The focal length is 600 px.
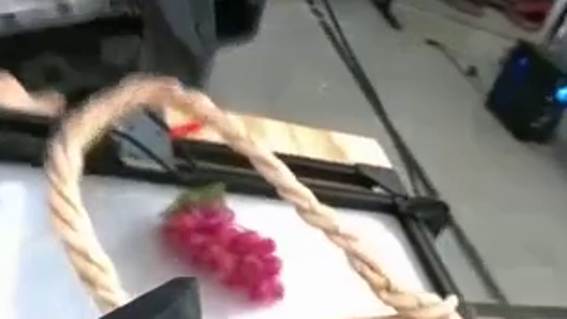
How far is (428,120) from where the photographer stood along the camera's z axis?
10.623 ft

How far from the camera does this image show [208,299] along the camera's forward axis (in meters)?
0.517

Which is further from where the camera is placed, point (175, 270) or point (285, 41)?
point (285, 41)

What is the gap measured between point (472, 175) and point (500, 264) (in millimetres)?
673

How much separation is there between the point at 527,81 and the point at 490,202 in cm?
106.6

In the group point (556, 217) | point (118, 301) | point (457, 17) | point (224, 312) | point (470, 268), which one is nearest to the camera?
point (118, 301)

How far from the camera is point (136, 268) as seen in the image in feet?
1.722

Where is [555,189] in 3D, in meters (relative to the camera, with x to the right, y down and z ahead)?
(1.446, 0.157, 3.033)

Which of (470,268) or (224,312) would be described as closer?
(224,312)

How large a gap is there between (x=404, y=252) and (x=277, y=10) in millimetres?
3411

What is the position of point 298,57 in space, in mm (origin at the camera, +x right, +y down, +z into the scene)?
(91, -554, 3346)

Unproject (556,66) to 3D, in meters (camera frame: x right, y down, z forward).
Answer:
(1.541, -0.525, 3.251)

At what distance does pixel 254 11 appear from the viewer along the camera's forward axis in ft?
0.906

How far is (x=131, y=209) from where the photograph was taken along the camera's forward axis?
587mm

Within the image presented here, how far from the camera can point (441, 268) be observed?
25.26 inches

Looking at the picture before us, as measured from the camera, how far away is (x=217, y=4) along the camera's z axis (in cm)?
27.9

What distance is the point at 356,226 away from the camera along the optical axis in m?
0.677

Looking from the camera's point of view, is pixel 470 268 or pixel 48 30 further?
pixel 470 268

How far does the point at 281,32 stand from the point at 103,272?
346.8 cm

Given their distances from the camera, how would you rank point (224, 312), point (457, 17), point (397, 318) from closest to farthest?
1. point (397, 318)
2. point (224, 312)
3. point (457, 17)

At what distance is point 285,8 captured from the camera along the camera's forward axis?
399.1 cm

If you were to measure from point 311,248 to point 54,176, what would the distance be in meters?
0.430

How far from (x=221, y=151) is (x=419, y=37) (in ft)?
13.027
